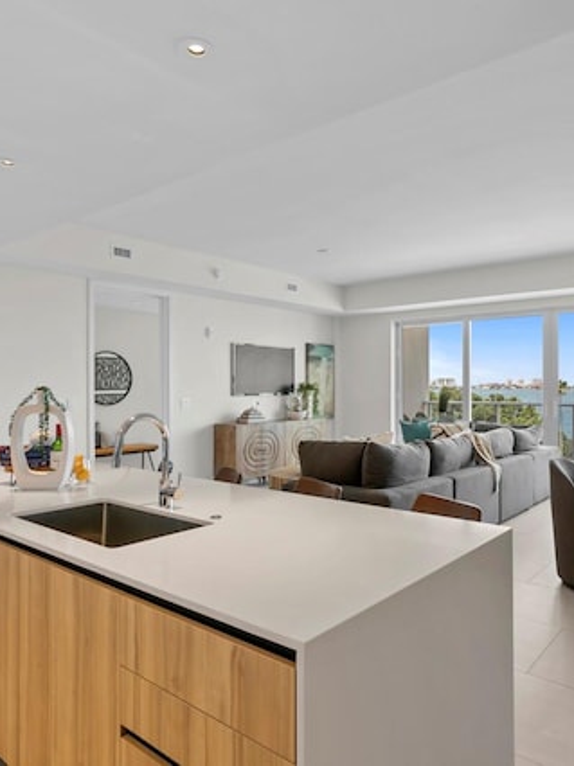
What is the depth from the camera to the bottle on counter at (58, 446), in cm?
254.5
